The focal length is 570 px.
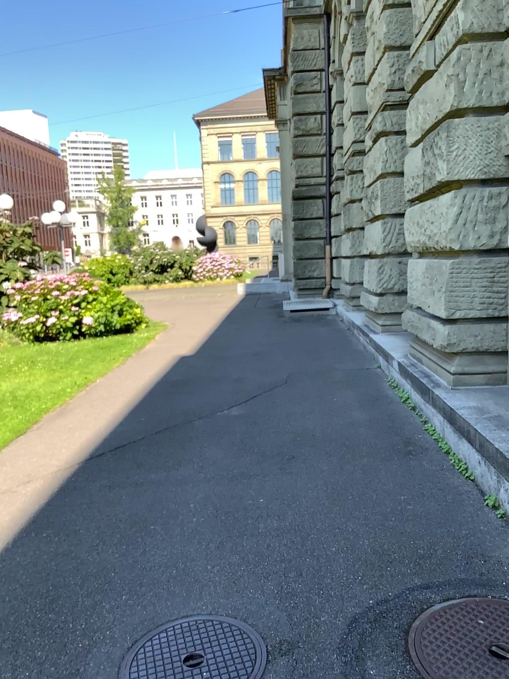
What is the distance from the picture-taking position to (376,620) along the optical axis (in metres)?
2.26

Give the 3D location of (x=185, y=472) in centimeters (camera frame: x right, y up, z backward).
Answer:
(-47, -98, -397)

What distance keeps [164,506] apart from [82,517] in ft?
1.58

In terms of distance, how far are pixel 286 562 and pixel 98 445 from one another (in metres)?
2.38

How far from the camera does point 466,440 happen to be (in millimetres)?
3711

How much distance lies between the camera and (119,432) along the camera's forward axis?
4.94 meters

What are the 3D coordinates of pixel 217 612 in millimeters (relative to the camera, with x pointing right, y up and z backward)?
(-153, -1191, -2414)

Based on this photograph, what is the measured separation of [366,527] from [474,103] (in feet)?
10.3

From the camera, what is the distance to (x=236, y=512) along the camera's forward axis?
3.33m

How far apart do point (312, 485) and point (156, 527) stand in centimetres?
103

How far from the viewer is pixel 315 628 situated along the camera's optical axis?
2.25 metres

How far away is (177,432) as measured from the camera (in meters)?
4.83

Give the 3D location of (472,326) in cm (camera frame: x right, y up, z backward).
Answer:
(166, 4, -431)

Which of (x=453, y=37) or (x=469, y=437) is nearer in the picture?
(x=469, y=437)

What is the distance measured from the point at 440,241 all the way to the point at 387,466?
1910 millimetres

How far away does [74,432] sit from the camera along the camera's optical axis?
4.94 m

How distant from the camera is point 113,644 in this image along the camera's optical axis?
2262mm

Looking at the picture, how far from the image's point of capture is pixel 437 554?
2732mm

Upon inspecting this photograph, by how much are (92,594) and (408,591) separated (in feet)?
4.62

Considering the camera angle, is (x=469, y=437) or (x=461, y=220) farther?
(x=461, y=220)
